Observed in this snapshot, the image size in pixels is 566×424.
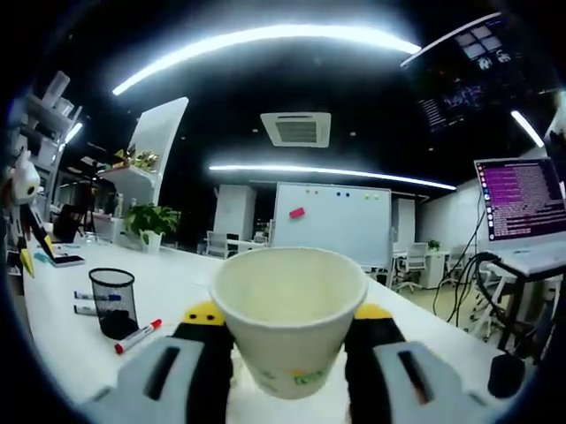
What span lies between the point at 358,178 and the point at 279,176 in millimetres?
2209

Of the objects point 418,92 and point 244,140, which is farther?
point 244,140

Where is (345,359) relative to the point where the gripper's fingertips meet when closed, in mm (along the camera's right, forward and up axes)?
(75, 92, -179)

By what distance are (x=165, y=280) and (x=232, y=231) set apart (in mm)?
5717

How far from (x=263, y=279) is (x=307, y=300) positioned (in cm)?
3.1

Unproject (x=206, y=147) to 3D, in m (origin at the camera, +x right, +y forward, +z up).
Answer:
(-1.835, 3.564, 1.395)

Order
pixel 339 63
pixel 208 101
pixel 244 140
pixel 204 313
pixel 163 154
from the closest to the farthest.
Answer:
1. pixel 204 313
2. pixel 163 154
3. pixel 339 63
4. pixel 208 101
5. pixel 244 140

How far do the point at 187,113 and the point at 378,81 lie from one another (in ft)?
9.30

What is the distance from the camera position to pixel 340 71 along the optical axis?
1.60m

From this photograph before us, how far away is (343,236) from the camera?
131.1 centimetres

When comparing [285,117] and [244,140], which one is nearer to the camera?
[285,117]

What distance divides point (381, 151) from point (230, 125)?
2800 millimetres

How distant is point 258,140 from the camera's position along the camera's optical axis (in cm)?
325.3

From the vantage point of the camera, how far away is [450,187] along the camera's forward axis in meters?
3.81

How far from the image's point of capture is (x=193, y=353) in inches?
1.90

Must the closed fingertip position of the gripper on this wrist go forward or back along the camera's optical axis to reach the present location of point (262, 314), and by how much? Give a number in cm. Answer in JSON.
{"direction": "back", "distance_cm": 2.0}

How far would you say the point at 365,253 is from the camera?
126.3cm

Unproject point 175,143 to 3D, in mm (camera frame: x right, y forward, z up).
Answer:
(-2513, 3276, 1496)

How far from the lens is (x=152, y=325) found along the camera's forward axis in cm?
20.7

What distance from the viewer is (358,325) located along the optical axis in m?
0.08

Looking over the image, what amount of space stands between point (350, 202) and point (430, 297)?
2.86 metres

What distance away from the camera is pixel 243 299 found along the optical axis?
0.10 metres

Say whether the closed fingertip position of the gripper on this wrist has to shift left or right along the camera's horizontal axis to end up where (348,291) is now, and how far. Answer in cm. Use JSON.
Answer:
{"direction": "right", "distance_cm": 1.8}

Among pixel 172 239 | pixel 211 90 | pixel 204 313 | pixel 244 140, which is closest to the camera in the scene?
pixel 204 313

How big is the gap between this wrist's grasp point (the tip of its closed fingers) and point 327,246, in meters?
1.23

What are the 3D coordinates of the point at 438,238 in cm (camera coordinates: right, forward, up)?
(428.5, 416.8, -77.7)
